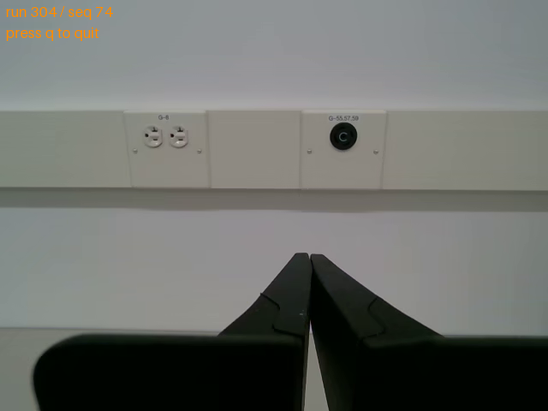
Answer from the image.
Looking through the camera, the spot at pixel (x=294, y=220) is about 20.6 inches away.
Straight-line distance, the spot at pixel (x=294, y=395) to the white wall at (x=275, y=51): 17.8 inches.
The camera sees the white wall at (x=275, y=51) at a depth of 17.0 inches.
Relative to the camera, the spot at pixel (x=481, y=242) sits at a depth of 21.8 inches.
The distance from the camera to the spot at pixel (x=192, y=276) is 21.4 inches.
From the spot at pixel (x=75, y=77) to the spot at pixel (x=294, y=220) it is 14.1 inches.
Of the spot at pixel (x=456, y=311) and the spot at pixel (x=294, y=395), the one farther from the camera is the spot at pixel (x=456, y=311).
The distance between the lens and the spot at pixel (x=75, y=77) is 16.9 inches.
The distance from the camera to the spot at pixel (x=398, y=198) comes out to 20.4 inches.
